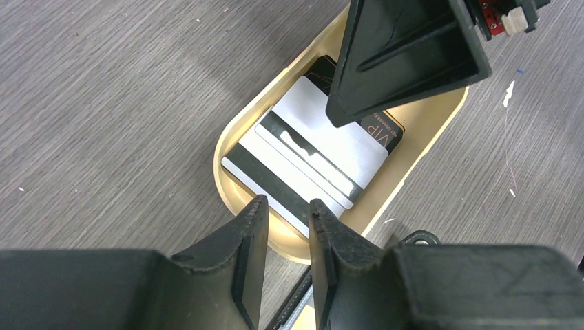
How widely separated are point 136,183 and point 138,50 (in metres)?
0.09

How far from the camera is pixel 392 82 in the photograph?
0.454 feet

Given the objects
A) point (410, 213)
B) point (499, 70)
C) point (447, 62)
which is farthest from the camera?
point (499, 70)

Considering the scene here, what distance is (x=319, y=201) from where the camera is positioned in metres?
0.13

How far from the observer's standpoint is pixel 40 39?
0.593 feet

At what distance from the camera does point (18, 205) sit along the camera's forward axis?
17.0 centimetres

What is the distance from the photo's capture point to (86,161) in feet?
0.59

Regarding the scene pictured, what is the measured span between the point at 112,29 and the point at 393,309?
0.749ft

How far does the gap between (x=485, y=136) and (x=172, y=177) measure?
0.840 ft

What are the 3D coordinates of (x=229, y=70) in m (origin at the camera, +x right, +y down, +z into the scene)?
(-0.043, -0.067, 0.207)

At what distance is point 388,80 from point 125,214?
0.17 metres

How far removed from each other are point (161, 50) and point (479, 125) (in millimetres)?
260

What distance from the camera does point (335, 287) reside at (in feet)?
0.19

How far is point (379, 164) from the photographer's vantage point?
0.21m

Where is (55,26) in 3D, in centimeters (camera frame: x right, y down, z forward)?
(-14.7, -8.8, 18.3)

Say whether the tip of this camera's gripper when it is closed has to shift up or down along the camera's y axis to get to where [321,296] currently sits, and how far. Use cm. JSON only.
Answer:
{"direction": "down", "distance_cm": 1.9}

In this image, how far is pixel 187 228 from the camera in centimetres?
19.1

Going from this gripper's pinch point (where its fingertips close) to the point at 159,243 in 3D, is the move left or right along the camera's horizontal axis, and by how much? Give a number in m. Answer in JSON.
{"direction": "left", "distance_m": 0.081}

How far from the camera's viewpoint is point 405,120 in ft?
0.73

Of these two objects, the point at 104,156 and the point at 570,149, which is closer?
the point at 104,156

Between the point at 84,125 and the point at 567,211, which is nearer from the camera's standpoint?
the point at 84,125

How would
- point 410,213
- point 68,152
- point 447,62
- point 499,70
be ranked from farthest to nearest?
1. point 499,70
2. point 410,213
3. point 68,152
4. point 447,62

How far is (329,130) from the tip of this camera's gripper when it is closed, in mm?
76

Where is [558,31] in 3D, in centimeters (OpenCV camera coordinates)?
(26.3, -13.3, 29.1)

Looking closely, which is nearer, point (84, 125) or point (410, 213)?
point (84, 125)

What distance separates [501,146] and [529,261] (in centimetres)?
27.8

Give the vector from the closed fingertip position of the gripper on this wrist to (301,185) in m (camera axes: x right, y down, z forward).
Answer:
(0.009, -0.006, 0.047)
